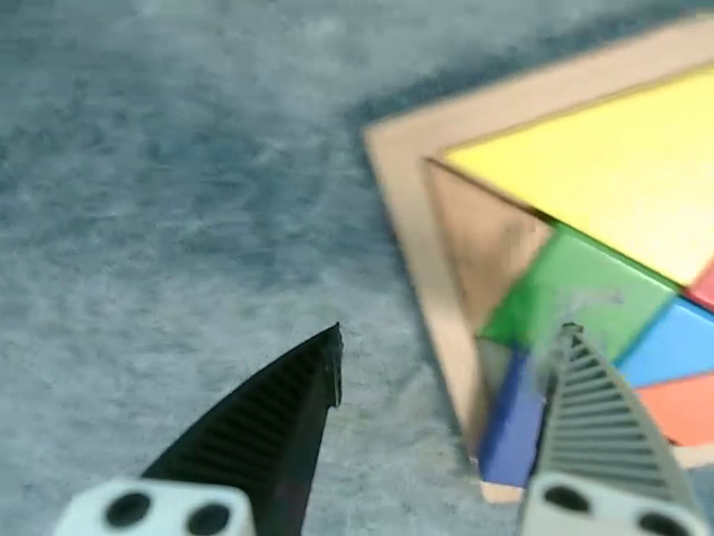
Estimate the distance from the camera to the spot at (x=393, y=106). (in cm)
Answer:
About 12.0 cm
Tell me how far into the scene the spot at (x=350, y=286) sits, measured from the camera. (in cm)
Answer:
About 14.0 cm
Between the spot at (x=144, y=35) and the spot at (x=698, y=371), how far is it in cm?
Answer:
About 15.9 cm
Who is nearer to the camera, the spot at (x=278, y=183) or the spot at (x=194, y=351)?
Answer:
The spot at (x=278, y=183)
